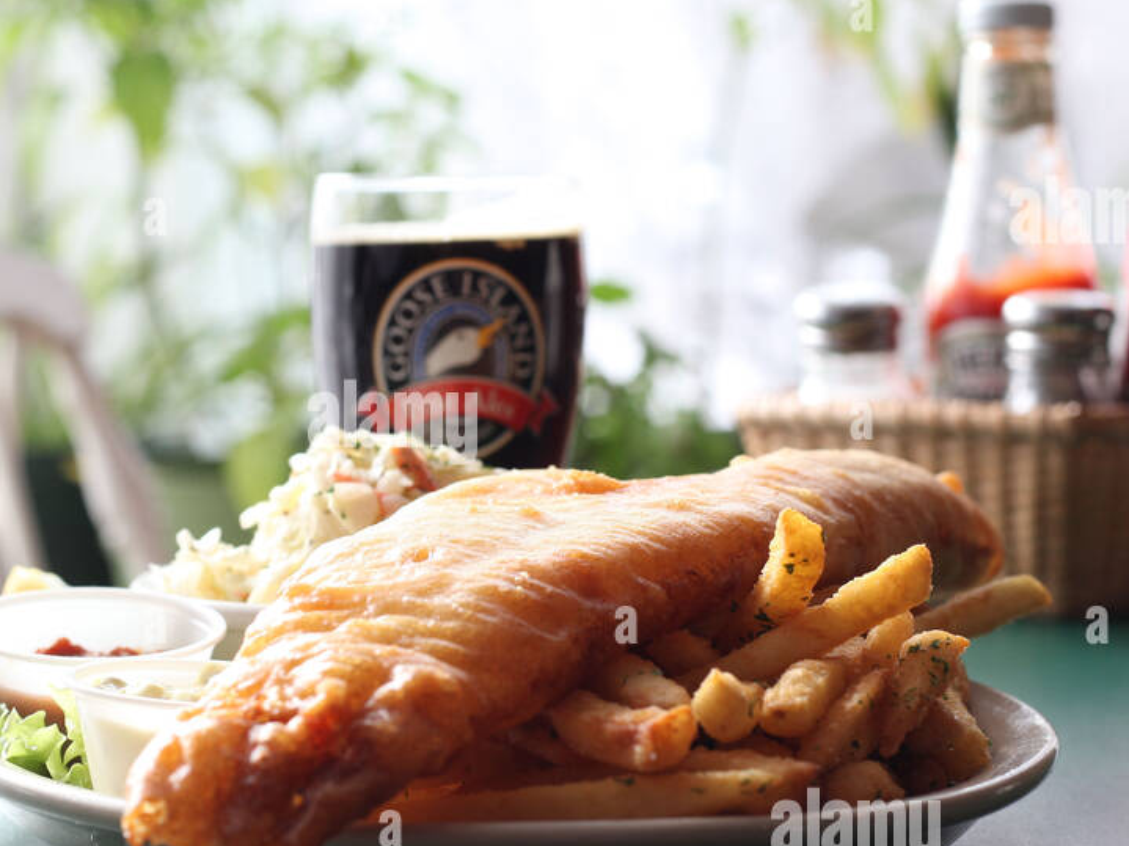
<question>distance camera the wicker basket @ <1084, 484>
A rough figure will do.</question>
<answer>117 cm.</answer>
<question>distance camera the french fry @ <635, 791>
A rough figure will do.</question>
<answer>70 cm.</answer>
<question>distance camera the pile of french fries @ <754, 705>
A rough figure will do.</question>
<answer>72 cm.</answer>
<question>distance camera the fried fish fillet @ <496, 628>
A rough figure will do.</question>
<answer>70 cm.</answer>
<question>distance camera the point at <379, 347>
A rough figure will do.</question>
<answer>108 cm.</answer>
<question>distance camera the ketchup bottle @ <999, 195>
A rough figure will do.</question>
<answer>127 cm.</answer>
